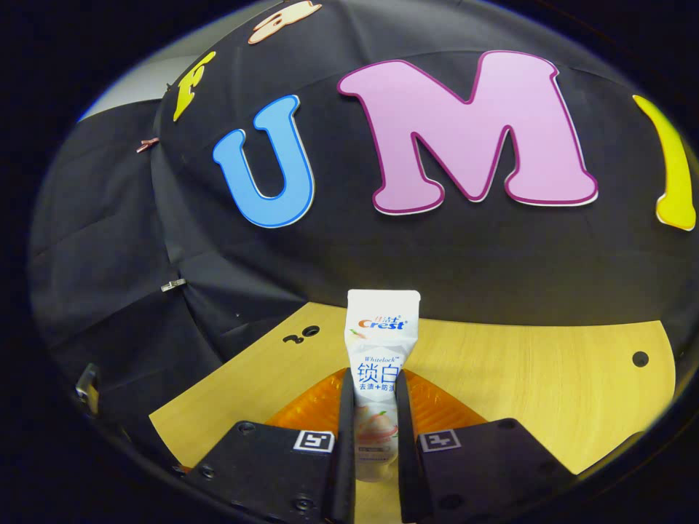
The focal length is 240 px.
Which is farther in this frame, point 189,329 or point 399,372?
point 189,329

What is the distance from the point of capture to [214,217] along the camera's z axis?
0.658 metres

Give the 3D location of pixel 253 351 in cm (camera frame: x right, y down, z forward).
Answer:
(-27.8, 28.3, 58.0)

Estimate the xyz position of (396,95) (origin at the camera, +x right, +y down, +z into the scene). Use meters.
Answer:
(0.062, -0.289, 0.267)

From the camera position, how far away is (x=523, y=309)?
1.251ft

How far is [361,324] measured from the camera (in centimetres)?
13.3

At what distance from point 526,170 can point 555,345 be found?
15.78 inches

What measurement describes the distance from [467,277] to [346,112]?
407mm

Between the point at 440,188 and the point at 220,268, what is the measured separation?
75.7cm

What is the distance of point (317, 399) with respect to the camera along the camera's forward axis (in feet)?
0.315

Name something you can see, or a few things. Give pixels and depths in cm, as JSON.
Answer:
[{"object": "toothpaste", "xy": [380, 364], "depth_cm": 11.9}]

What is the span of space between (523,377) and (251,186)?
0.740 metres

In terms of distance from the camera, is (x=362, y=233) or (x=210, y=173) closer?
(x=362, y=233)

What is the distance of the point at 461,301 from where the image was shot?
458mm

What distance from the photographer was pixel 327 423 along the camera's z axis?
75 millimetres

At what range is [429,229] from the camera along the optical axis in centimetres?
38.7

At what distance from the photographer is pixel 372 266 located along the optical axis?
512mm

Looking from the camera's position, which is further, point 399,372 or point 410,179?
point 410,179
